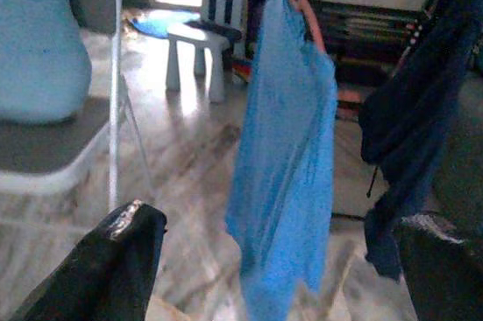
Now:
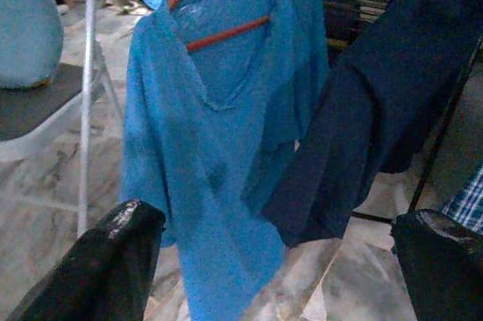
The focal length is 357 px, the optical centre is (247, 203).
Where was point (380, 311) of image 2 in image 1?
[399, 309]
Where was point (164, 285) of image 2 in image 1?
[194, 300]
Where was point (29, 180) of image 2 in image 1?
[46, 208]
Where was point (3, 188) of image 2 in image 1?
[22, 217]
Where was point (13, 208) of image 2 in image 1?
[36, 236]
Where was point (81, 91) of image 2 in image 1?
[108, 122]
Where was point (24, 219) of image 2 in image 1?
[49, 246]
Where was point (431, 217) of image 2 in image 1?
on the gripper
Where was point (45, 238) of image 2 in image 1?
hidden
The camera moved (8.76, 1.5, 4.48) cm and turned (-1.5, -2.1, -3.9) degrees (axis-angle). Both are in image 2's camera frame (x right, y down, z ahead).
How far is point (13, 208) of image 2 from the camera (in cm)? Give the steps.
Match in image 1: (36, 236)
Lens distortion: small
Corrected for the turn = (36, 236) rotated by (1.5, 2.1, 3.9) degrees = (52, 212)
Parallax in x = 52 - 13 = 39 px
Pixels from centre = 52 - 247 = -195 px
Depth = (focal length * move right - pixels from centre * move ahead) / parallax = (357 * 8.76 - (-195) * 4.48) / 39 = (3127.32 - (-873.6)) / 39 = 4000.92 / 39 = 102.6 cm
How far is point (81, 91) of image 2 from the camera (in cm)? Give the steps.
Match in image 1: (108, 122)
Lens distortion: small
Corrected for the turn = (108, 122) rotated by (1.5, 2.1, 3.9) degrees = (128, 104)
Parallax in x = 128 - 81 = 47 px
Pixels from centre = 128 - 247 = -119 px
Depth = (focal length * move right - pixels from centre * move ahead) / parallax = (357 * 8.76 - (-119) * 4.48) / 47 = (3127.32 - (-533.12)) / 47 = 3660.44 / 47 = 77.9 cm
